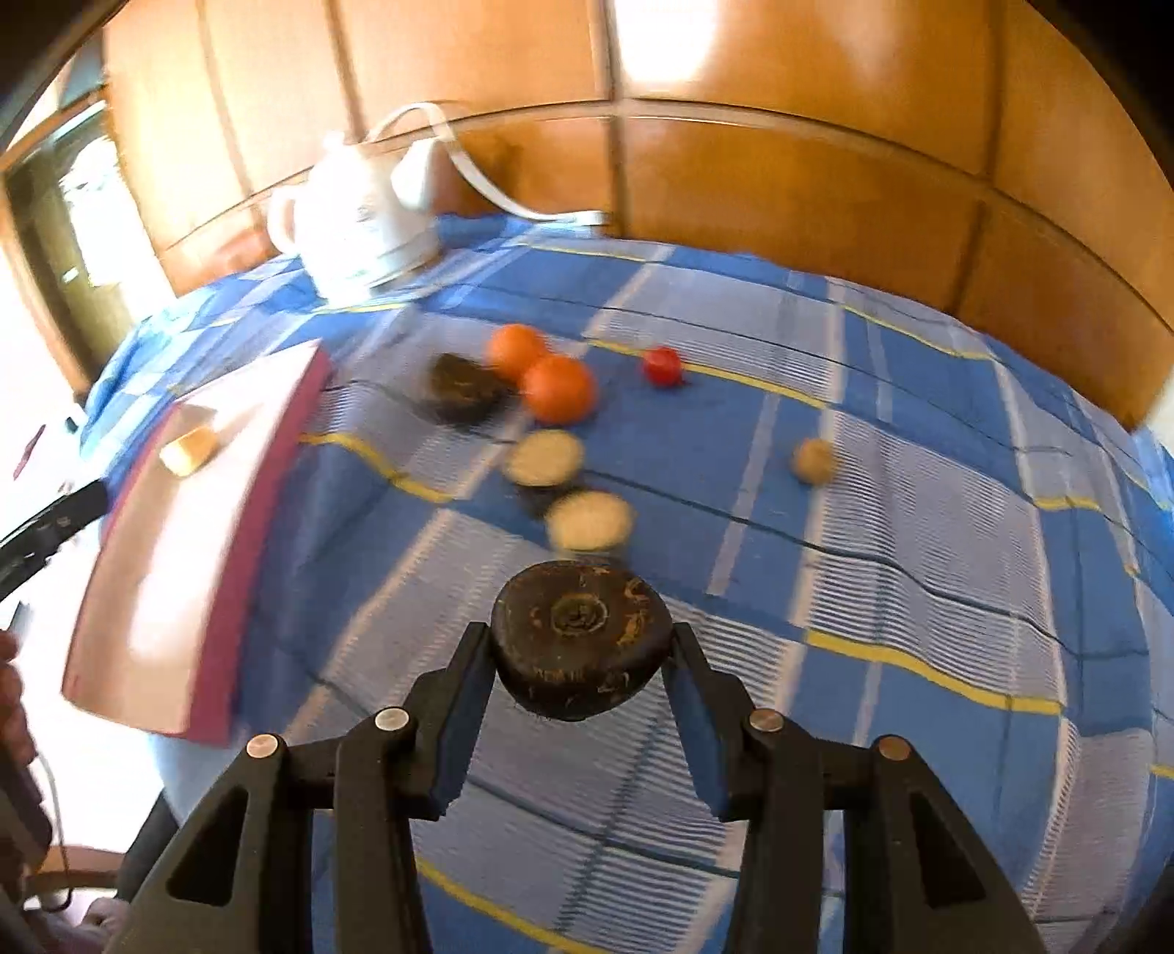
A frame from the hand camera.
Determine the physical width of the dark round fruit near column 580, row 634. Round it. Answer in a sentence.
My estimate is 4 cm.
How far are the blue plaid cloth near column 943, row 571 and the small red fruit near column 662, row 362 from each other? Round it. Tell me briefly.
Best guess: 20 cm.
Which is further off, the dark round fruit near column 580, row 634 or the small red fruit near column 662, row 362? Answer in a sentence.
It's the small red fruit.
